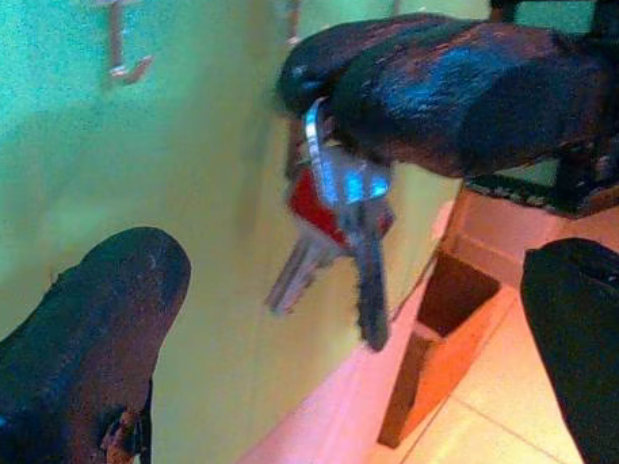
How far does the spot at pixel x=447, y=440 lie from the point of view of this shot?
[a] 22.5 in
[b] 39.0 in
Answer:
b
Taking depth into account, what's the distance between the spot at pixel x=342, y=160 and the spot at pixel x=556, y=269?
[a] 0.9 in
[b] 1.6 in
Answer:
b
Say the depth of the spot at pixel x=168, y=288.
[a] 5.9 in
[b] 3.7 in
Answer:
b
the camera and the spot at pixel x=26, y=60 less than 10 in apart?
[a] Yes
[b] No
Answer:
a
